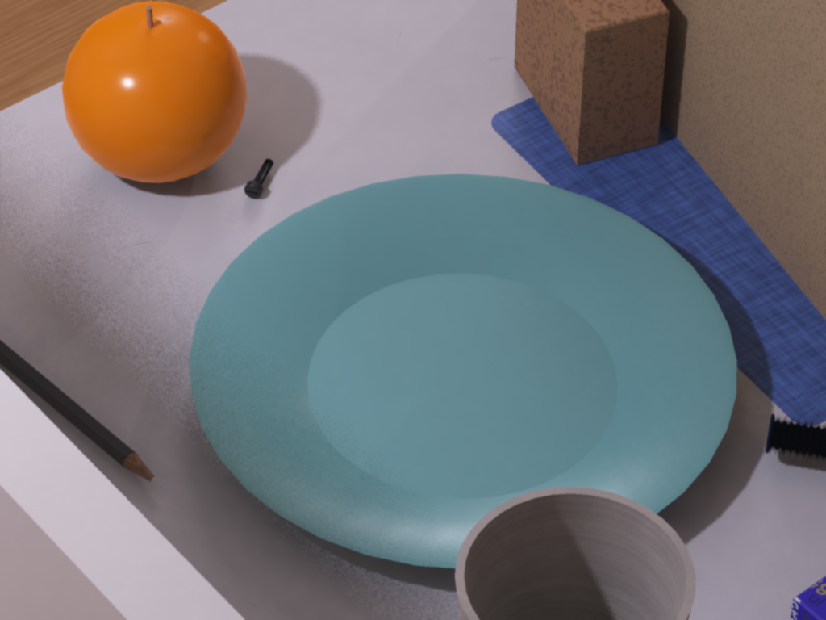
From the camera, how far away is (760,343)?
3.974 feet

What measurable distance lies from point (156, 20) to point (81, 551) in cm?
59.0

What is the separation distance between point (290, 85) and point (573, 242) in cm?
16.1

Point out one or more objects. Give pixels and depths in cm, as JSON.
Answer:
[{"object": "plate", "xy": [457, 361], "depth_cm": 119.7}]

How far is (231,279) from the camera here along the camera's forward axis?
1210 mm

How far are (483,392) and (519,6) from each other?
19.9 cm

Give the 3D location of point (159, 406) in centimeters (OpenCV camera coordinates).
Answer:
(-9.8, 3.7, 118.4)

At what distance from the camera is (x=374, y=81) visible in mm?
1321

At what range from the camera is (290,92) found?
4.317 feet

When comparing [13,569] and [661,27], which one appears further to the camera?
[661,27]

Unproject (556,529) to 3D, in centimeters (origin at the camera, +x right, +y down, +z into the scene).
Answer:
(4.8, 7.4, 103.0)

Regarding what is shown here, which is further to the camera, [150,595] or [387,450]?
[387,450]

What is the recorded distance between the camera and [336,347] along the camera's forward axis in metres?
1.202

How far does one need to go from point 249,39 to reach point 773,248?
257mm

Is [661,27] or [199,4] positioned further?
[199,4]

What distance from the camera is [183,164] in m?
1.244

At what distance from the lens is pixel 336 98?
51.71 inches

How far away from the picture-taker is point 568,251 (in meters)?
1.232
